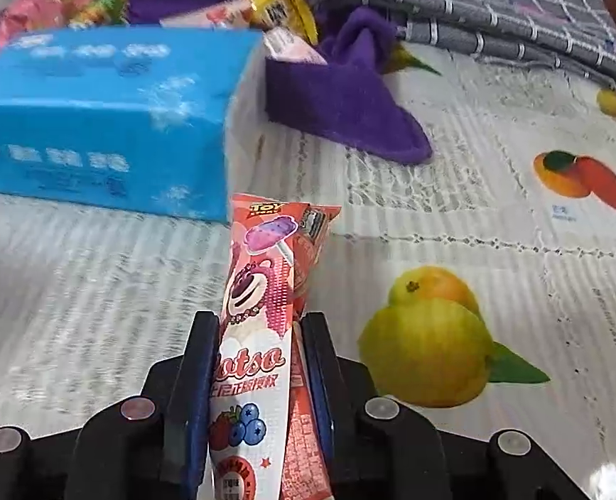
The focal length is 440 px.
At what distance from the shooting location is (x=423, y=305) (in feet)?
0.558

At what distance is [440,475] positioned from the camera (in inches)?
2.52

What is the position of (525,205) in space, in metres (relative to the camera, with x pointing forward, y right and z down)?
(0.214, 0.117, -0.021)

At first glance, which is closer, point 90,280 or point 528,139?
point 90,280

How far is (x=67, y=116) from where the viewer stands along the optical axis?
6.05 inches

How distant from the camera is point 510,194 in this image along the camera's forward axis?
0.718 ft

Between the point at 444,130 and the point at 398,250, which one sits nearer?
the point at 398,250

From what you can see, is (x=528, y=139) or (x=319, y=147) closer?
(x=319, y=147)

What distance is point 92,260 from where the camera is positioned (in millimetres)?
170

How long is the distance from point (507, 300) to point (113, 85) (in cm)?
18.8

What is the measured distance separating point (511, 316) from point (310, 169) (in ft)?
0.394

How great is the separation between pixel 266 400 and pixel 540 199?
198mm

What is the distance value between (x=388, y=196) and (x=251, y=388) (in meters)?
0.142

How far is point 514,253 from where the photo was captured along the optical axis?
0.628 feet

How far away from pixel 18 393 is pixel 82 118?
4.36 inches

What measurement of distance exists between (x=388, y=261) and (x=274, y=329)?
95 millimetres

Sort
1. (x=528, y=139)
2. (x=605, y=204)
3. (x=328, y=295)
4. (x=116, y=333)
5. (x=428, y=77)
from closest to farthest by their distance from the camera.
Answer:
(x=116, y=333)
(x=328, y=295)
(x=605, y=204)
(x=528, y=139)
(x=428, y=77)

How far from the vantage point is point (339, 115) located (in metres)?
0.229

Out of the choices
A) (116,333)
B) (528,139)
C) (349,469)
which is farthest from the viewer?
(528,139)

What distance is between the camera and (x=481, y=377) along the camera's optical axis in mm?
150

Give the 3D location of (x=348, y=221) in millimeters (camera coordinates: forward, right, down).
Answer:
(198, 18, -13)

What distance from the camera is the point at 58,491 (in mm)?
62

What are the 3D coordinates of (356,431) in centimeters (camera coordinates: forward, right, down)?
(7.9, 1.0, 3.5)
